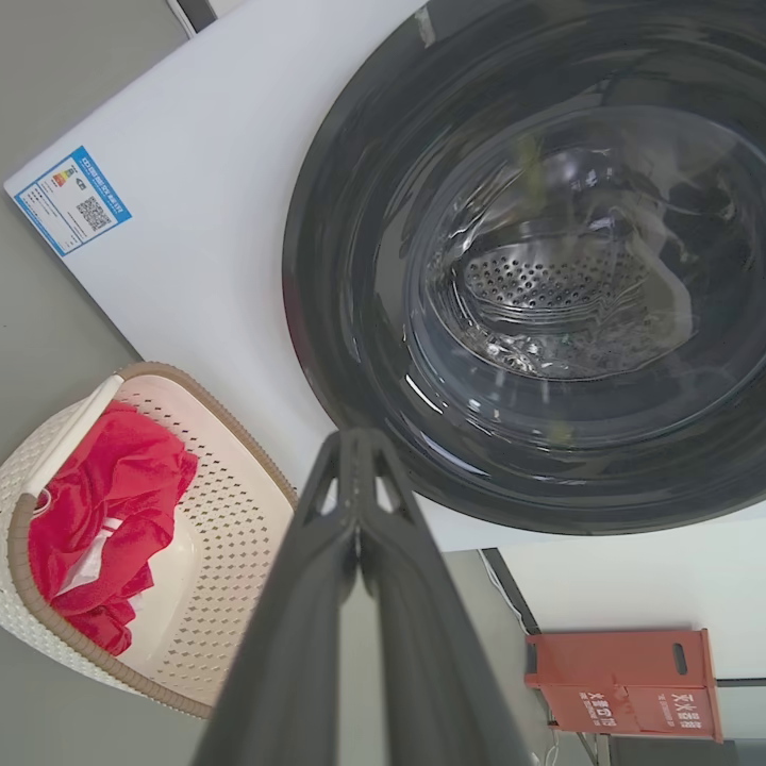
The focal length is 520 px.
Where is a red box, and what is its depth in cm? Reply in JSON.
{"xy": [622, 682], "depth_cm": 131.7}
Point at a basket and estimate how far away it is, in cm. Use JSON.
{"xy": [211, 567], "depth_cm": 59.6}
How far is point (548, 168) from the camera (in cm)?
38.7
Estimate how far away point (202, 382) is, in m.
0.584
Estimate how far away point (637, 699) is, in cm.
131.3
